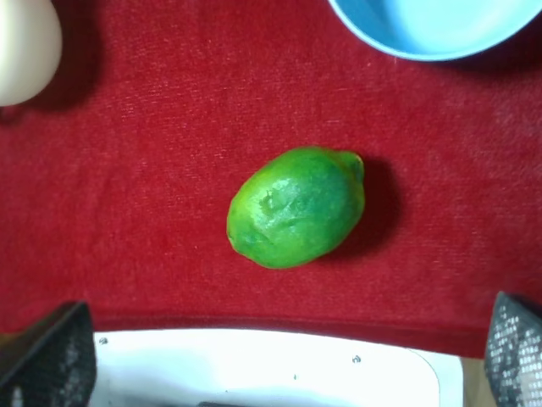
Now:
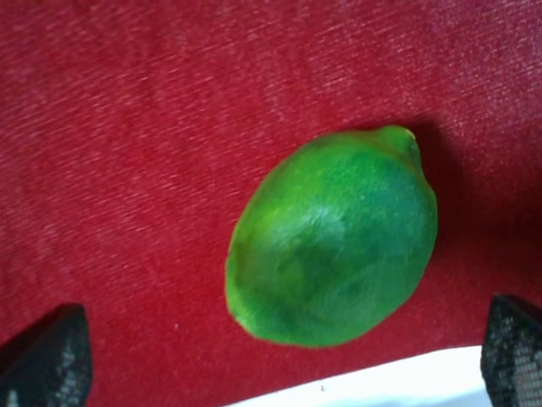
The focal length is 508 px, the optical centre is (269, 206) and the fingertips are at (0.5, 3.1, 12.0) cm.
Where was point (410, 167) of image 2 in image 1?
[346, 173]
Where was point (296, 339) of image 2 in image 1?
[255, 254]
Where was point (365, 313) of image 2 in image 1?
[295, 246]
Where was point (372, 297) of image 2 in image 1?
[301, 236]
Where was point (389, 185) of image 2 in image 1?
[328, 177]
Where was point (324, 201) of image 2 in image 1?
[290, 174]
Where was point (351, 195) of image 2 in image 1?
[305, 175]
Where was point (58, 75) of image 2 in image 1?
[178, 73]
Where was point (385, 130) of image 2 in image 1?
[344, 152]
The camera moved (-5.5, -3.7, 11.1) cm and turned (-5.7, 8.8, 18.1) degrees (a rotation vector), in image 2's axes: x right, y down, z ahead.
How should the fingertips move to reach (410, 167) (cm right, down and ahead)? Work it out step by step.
Match in image 1: (346, 173)
Lens distortion: small
Without the rotation = (346, 173) rotated by (5.7, -8.8, -18.1) degrees = (247, 113)
Disparity in x = 247 − 410 = -163 px
Pixels from centre = 247 − 269 = -22 px
Depth = (focal length × move right − pixels from centre × move ahead) ÷ disparity = (508 × (-5.5) − (-22) × 11.1) ÷ (-163) = (-2794 − (-244.2)) ÷ (-163) = -2549.8 ÷ (-163) = 15.6 cm
Right of the camera = (x − centre x) × depth ÷ focal length = (410 − 269) × 15.6 ÷ 508 = 4.3 cm
Down from the camera = (y − centre y) × depth ÷ focal length = (167 − 206) × 15.6 ÷ 508 = -1.2 cm
Offset = (right, down, depth) − fingertips = (4.3, -1.2, 15.6) − (0.5, 3.1, 12.0) = (3.8, -4.3, 3.6) cm
Between the fingers? no
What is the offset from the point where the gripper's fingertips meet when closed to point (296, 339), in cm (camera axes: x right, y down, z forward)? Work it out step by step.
Match in image 1: (255, 254)
Lens distortion: small
Without the rotation = (255, 254) rotated by (5.7, -8.8, -18.1) degrees = (185, 219)
Disparity in y = 219 − 339 = -120 px
Pixels from centre = 219 − 206 = 13 px
Depth = (focal length × move down − pixels from centre × move ahead) ÷ disparity = (508 × (-3.7) − 13 × 11.1) ÷ (-120) = (-1879.6 − 144.3) ÷ (-120) = -2023.9 ÷ (-120) = 16.9 cm
Right of the camera = (x − centre x) × depth ÷ focal length = (296 − 269) × 16.9 ÷ 508 = 0.9 cm
Down from the camera = (y − centre y) × depth ÷ focal length = (339 − 206) × 16.9 ÷ 508 = 4.4 cm
Offset = (right, down, depth) − fingertips = (0.9, 4.4, 16.9) − (0.5, 3.1, 12.0) = (0.4, 1.3, 4.9) cm
Between the fingers? no
